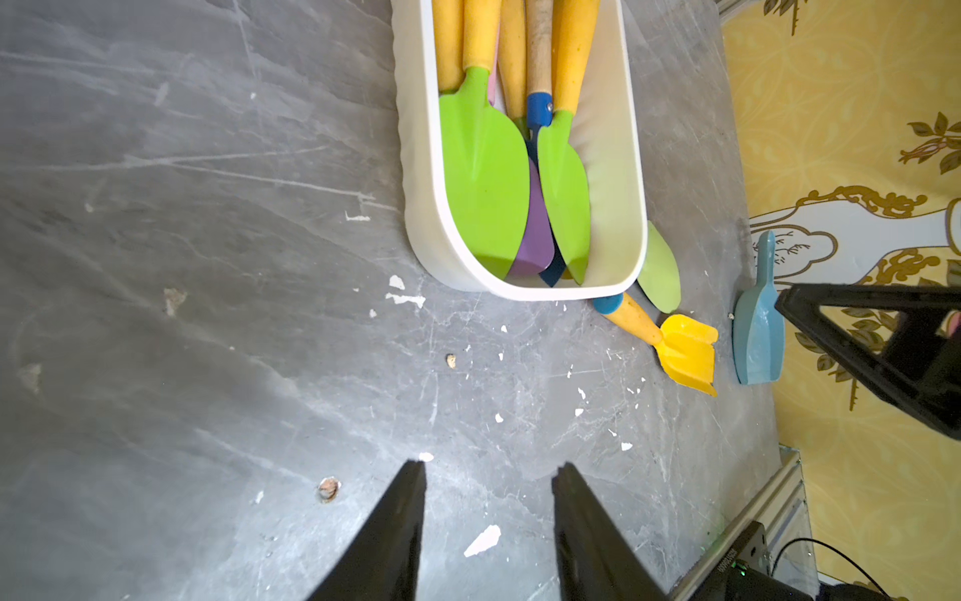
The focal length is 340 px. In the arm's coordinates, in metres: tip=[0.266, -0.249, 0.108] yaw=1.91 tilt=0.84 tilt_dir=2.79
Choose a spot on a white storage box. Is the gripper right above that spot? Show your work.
White storage box: pixel (605, 123)
Going straight down, the gripper lands at: (371, 418)
Gap right in the image ≈ 0.151 m
Gap up in the image ≈ 0.187 m
Image right, in the arm's axes = (cos(yaw), sin(yaw)) = (cos(1.91), sin(1.91)) = (-0.333, 0.943)
Image up, in the arm's axes = (-sin(yaw), cos(yaw)) = (-0.943, -0.333)
Move = gap right × image right + gap up × image up = 0.151 × (-0.333, 0.943) + 0.187 × (-0.943, -0.333) = (-0.227, 0.080) m
Target = tip + move = (0.266, -0.249) + (-0.227, 0.080) = (0.039, -0.169) m
Distance to move = √((-0.227)² + 0.080²) = 0.241 m
Lined up (within 0.02 m)? 0.241 ≥ 0.02, so no
